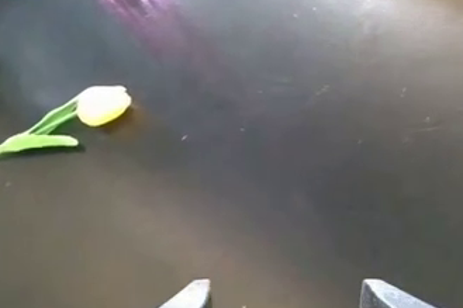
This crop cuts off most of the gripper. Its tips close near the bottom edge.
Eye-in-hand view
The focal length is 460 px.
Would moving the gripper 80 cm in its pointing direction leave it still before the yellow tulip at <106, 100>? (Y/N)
N.
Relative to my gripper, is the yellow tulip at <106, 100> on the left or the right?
Left.
